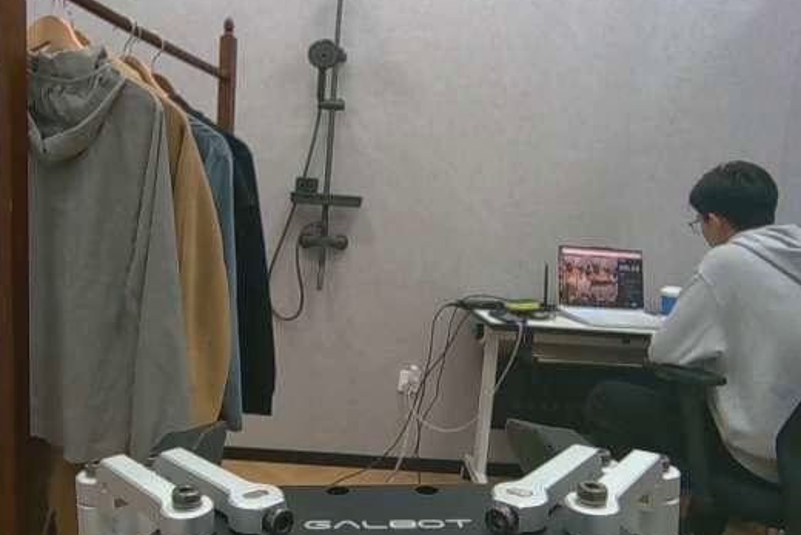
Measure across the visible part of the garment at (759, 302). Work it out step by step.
True span ≈ 51.8 cm
Opposite edges: (713, 413), (792, 226)
Span in pixels = √((792 - 713)² + (413 - 226)²) = 203 px
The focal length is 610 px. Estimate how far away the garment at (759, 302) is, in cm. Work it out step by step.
Distance from the camera = focal length · true span / span in pixels = 610 · 51.8 / 203 = 155.7 cm
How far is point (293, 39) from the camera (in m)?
2.344
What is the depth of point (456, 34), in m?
2.346
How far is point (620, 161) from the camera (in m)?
2.408
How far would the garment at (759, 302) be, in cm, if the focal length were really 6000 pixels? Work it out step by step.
Distance from the camera = focal length · true span / span in pixels = 6000 · 51.8 / 203 = 1531.0 cm
